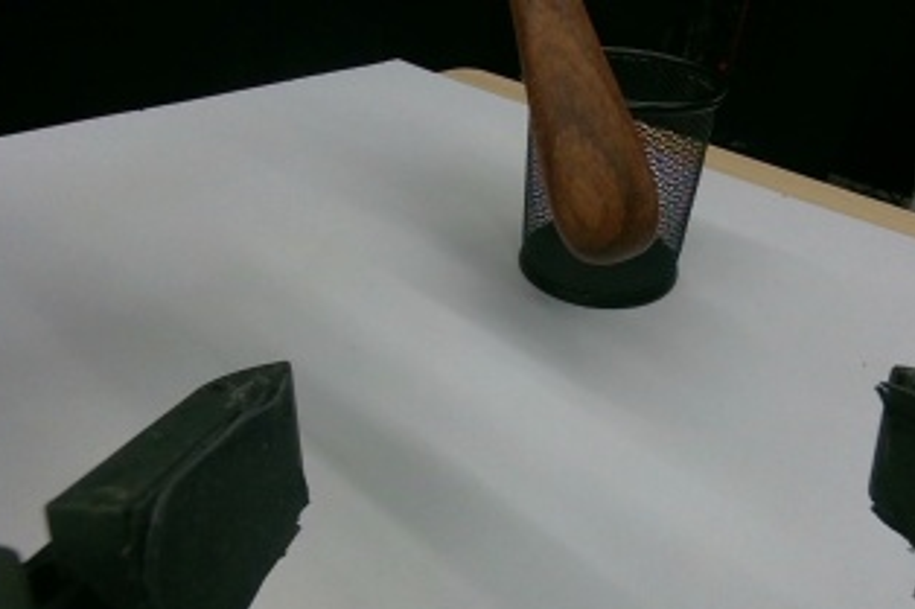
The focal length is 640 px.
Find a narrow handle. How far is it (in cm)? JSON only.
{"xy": [593, 155], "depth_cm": 16.1}
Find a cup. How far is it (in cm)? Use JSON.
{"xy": [668, 88], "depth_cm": 28.9}
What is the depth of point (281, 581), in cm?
18.5
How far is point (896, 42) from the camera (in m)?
1.412
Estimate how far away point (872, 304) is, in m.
0.319
